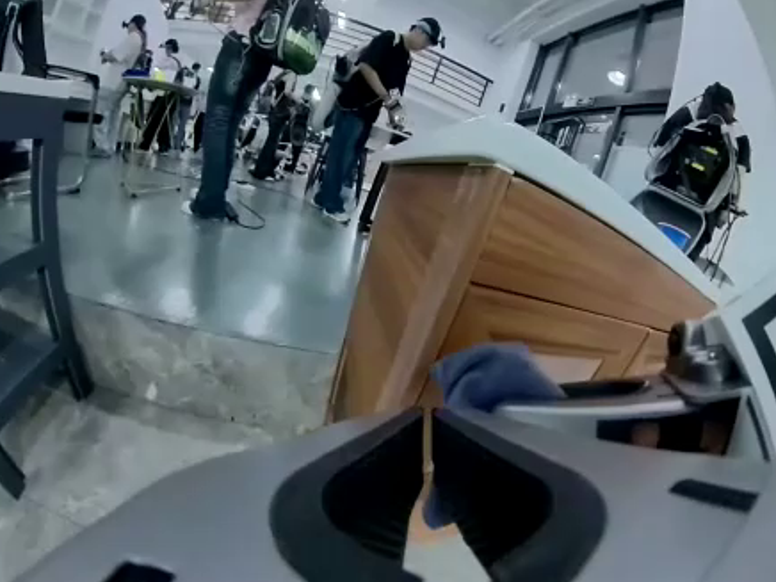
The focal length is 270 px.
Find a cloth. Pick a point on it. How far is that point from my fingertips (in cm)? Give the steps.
Where the fingertips would meet: at (436, 404), depth ≈ 11.0 cm
Cloth: at (479, 378), depth ≈ 14.8 cm
Forward = object depth - fingertip depth = 14.8 - 11.0 = 3.8 cm
Right of the fingertips ≈ 2.7 cm
Down from the fingertips ≈ 0.3 cm
Distance = sqrt(forward^2 + right^2 + down^2) = sqrt(3.8^2 + 2.7^2 + 0.3^2) = 4.7 cm
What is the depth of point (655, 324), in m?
0.265
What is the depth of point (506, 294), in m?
0.178
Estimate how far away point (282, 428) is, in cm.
65.4
